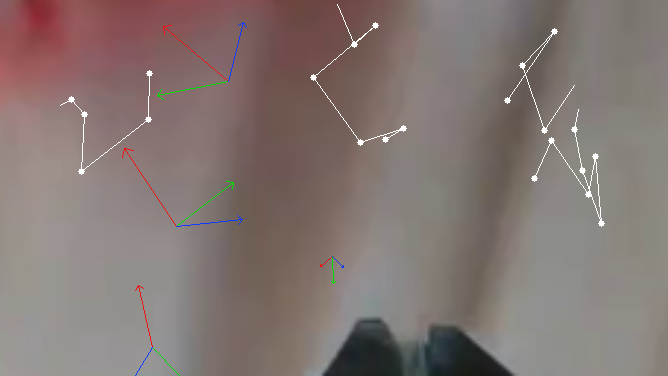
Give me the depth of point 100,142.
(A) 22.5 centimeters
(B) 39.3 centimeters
(A) 22.5 centimeters
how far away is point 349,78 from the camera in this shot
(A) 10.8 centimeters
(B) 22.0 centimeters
(B) 22.0 centimeters
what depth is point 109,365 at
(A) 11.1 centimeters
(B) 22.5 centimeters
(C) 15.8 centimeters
(B) 22.5 centimeters
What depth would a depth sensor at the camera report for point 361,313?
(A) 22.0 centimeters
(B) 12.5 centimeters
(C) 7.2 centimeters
(A) 22.0 centimeters
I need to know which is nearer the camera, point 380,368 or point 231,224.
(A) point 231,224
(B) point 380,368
(B) point 380,368
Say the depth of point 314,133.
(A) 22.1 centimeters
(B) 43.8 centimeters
(A) 22.1 centimeters
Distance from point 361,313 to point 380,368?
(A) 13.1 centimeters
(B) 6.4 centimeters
(A) 13.1 centimeters
